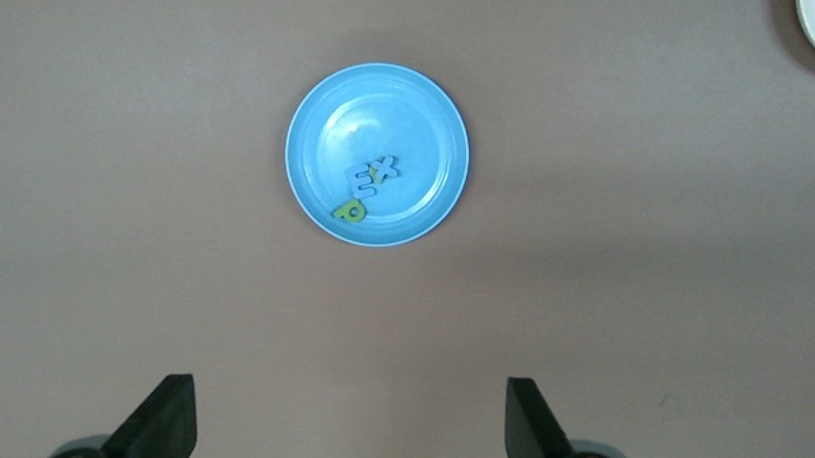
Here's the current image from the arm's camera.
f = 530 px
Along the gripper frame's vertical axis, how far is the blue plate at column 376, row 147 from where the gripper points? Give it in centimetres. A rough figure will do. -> It's 9 cm up.
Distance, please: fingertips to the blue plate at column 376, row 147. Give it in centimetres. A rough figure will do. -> 45 cm from the fingertips.
